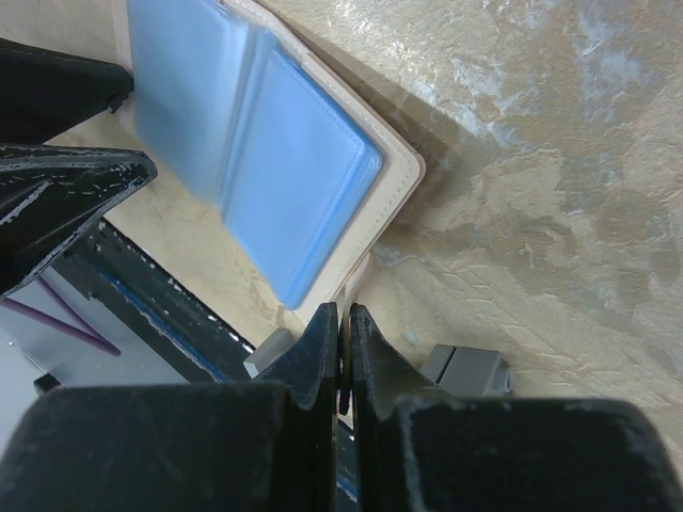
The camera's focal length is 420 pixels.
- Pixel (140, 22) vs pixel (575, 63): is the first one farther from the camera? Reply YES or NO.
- YES
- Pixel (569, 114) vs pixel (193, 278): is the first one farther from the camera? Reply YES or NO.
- NO
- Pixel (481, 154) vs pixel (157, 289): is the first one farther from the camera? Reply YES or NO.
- NO
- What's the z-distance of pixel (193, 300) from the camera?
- 292 mm
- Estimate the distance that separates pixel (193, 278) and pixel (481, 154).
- 211 mm
